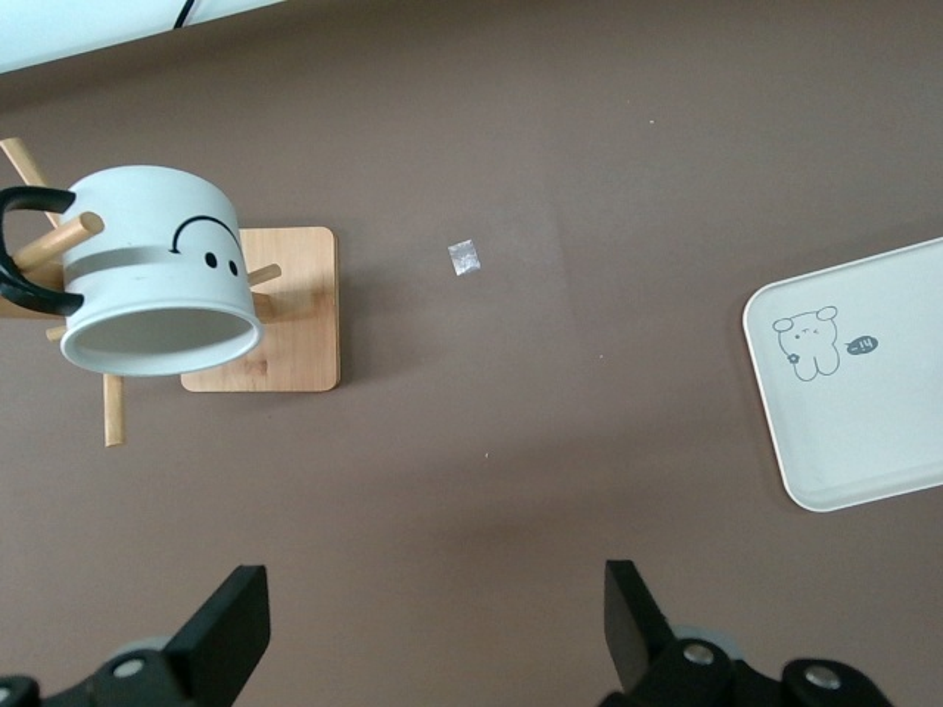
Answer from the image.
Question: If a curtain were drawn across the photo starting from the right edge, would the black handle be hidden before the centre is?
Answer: No.

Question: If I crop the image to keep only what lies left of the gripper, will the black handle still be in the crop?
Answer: Yes.

